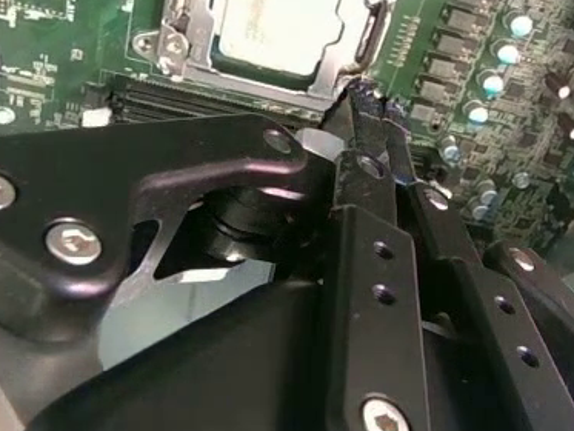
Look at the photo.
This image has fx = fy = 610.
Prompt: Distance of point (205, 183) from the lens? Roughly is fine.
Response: 4 inches

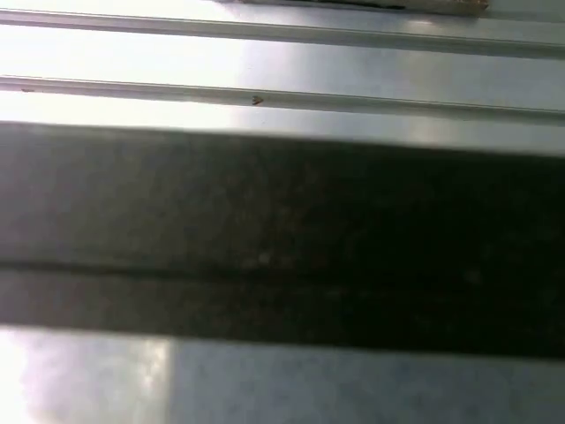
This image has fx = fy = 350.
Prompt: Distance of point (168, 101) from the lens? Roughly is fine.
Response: 8 inches

